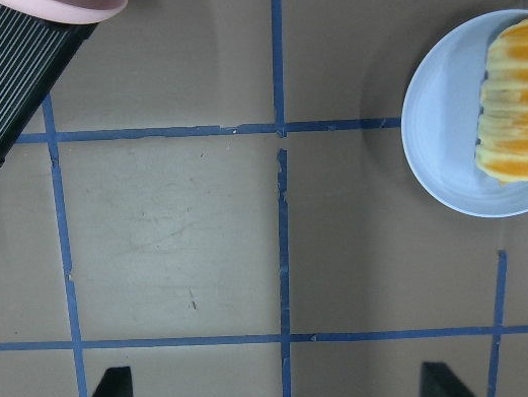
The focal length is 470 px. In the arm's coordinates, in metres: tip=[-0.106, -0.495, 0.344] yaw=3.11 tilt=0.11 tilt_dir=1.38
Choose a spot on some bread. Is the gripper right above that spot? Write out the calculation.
Bread: pixel (517, 98)
Where the gripper would land: (253, 189)
Error right in the picture ≈ 0.245 m
Error up in the picture ≈ 0.094 m
Picture right, in the arm's axes = (cos(yaw), sin(yaw)) = (cos(3.11), sin(3.11)) = (-1.000, 0.032)
Picture up, in the arm's axes = (-sin(yaw), cos(yaw)) = (-0.032, -1.000)
Move = error right × picture right + error up × picture up = 0.245 × (-1.000, 0.032) + 0.094 × (-0.032, -1.000) = (-0.248, -0.086) m
Target = tip + move = (-0.106, -0.495) + (-0.248, -0.086) = (-0.354, -0.581) m
Length of the move = √((-0.248)² + (-0.086)²) = 0.262 m
Lined up (within 0.02 m)? 0.262 ≥ 0.02, so no
